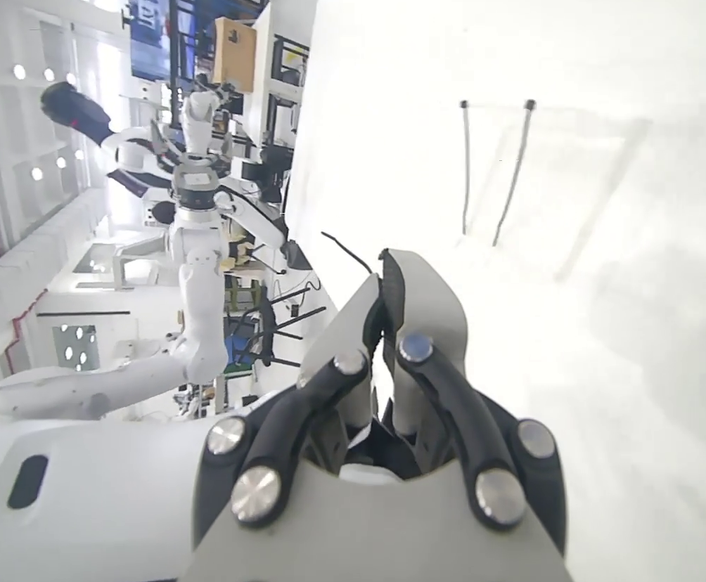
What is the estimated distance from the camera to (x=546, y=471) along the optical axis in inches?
2.37

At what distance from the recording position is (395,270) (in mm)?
112

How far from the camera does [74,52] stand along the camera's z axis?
4342mm

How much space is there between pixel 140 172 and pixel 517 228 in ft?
5.600

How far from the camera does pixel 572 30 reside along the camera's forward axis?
0.161 m

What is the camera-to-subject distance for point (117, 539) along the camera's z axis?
1.421ft

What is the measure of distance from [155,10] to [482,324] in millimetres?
5209

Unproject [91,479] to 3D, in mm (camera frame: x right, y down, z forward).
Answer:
(-324, 238, 480)

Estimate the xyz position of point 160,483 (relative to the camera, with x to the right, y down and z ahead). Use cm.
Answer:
(-24.4, 25.1, 48.1)

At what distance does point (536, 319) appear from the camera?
0.189 m

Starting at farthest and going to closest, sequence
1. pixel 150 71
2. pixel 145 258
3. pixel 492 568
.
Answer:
pixel 145 258
pixel 150 71
pixel 492 568

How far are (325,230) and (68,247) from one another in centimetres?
561.8

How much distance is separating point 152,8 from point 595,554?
5351 mm

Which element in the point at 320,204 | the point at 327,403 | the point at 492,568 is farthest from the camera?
the point at 320,204

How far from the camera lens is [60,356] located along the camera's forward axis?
447.2 cm

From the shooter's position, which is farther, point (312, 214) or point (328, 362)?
point (312, 214)

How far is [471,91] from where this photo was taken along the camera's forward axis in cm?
24.3

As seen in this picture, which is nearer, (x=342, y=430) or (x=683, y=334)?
(x=342, y=430)

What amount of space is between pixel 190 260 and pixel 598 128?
738 millimetres

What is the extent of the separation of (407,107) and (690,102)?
0.889 feet

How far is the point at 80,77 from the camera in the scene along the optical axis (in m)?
4.381

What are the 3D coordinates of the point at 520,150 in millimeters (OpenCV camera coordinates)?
(119, -101, 199)

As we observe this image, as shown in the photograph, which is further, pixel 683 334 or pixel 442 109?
pixel 442 109
